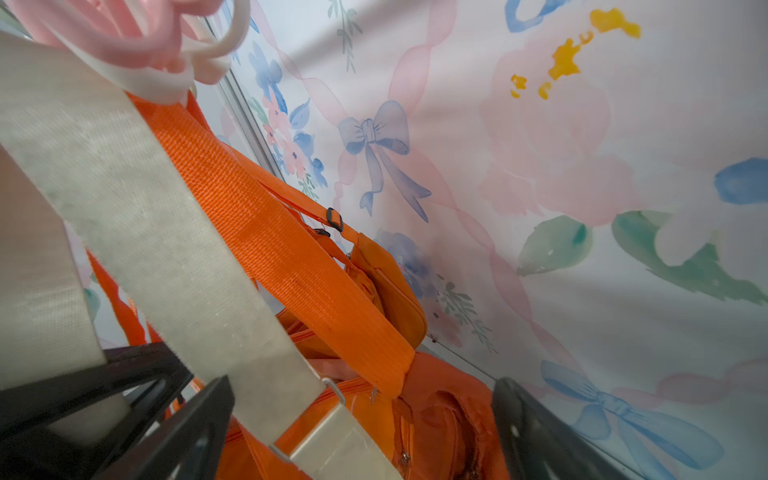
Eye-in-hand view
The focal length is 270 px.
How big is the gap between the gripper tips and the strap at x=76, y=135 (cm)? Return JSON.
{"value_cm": 11.8}
